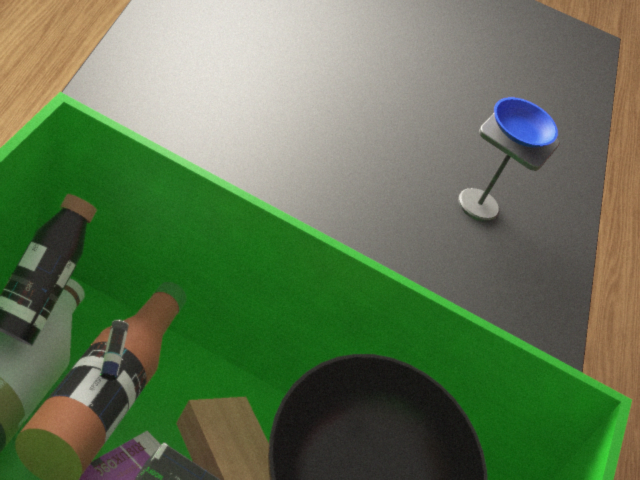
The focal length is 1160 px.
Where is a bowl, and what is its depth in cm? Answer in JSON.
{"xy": [525, 122], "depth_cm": 144.5}
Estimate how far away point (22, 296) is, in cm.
100.2
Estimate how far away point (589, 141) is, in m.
1.706
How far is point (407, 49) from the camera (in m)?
1.715
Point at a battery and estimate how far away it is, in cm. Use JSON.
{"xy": [114, 350], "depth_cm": 96.3}
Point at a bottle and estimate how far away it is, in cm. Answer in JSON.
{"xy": [95, 397], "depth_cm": 94.6}
